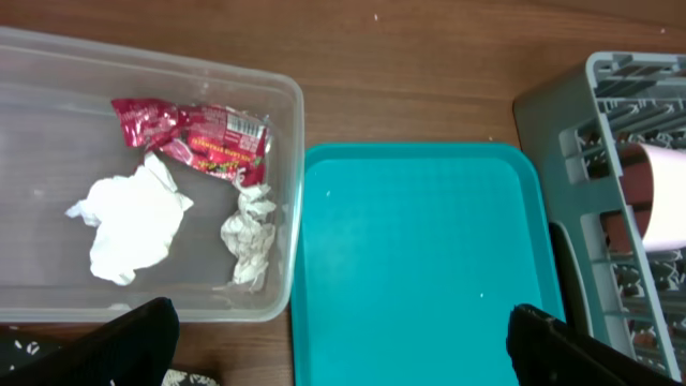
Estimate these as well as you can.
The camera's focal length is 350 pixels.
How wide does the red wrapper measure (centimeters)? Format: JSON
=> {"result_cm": 5.4}
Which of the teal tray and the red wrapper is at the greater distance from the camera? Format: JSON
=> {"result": "teal tray"}
